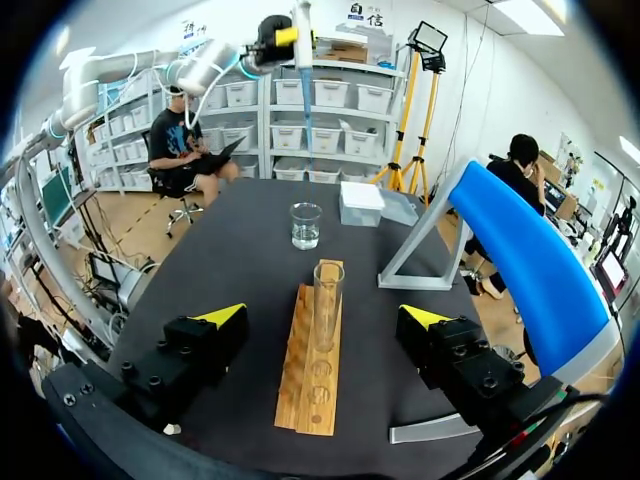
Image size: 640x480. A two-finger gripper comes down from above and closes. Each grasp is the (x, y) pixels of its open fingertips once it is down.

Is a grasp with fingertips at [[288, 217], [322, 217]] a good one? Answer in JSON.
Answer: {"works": true}

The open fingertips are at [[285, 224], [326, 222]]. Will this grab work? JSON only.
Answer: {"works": true}

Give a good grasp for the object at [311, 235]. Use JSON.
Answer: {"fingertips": [[285, 222], [325, 223]]}

